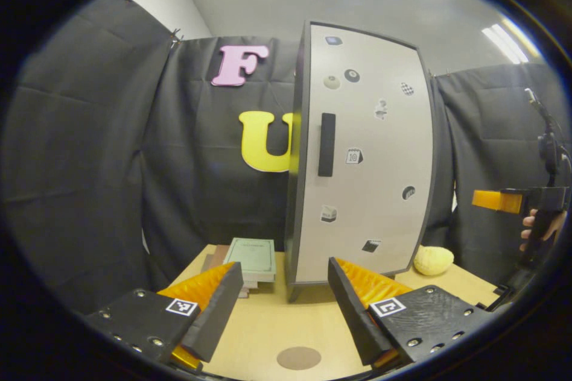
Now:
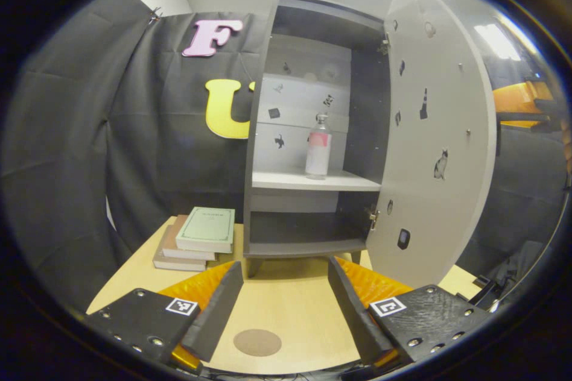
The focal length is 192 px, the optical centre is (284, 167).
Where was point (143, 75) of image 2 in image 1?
[172, 105]
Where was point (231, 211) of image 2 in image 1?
[270, 242]
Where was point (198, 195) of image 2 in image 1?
[237, 226]
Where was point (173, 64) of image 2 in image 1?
[203, 94]
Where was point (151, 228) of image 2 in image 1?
[189, 257]
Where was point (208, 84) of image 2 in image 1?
[241, 116]
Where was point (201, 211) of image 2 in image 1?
[241, 242]
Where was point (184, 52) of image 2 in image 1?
[213, 81]
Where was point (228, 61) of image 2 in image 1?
[259, 92]
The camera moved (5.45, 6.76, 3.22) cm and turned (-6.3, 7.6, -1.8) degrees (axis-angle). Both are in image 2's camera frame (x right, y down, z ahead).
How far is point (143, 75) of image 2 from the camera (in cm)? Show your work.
Match in image 1: (172, 105)
Lens distortion: too large to triangulate
Estimated depth ~ 72.3 cm
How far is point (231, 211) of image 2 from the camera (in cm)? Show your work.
Match in image 1: (270, 242)
Lens distortion: too large to triangulate
Estimated depth ~ 77.4 cm
